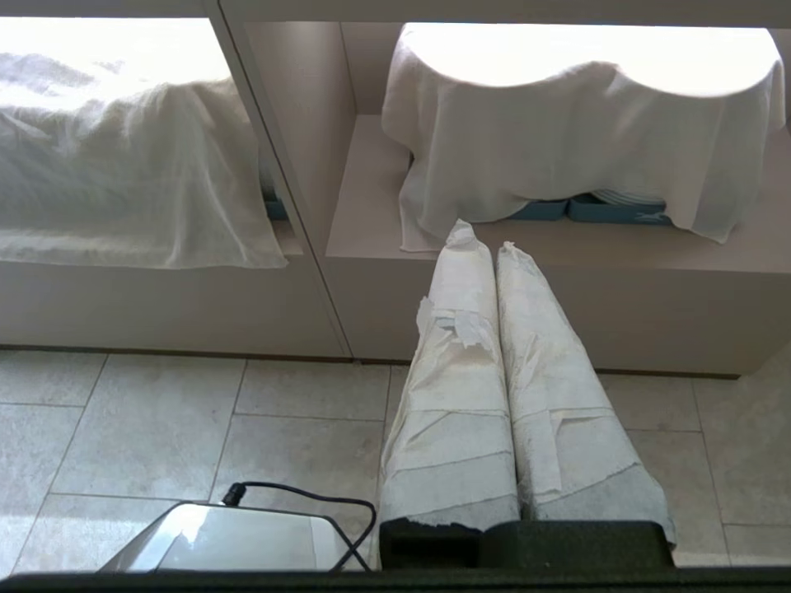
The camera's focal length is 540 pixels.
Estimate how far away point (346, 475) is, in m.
1.07
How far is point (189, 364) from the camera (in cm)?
119.4
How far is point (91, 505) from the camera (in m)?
1.05
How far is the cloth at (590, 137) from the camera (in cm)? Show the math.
True size ~ 54.0 cm
Opposite edges: (390, 137), (765, 137)
Size in the image = 765 - 390 = 375 px
Depth = focal length * true size / size in the image = 540 * 54.0 / 375 = 77.8 cm
